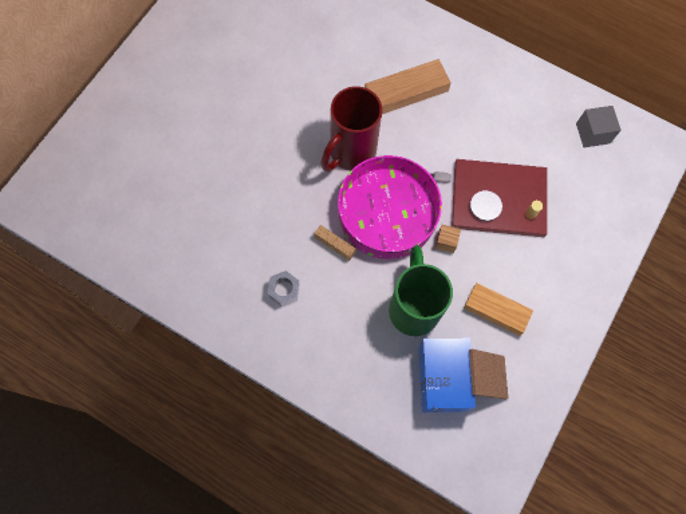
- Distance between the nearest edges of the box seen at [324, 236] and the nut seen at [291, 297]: 0.06 meters
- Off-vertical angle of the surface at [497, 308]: 90°
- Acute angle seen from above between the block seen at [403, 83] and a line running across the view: 22°
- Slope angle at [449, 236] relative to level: 1°
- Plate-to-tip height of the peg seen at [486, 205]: 0.01 meters
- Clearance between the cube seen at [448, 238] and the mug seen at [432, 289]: 0.04 meters
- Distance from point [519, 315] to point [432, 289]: 0.12 meters
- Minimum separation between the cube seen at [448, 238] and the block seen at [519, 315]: 0.05 meters
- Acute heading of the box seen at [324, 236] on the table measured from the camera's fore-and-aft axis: 58°
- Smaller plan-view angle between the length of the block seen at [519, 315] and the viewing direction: 66°
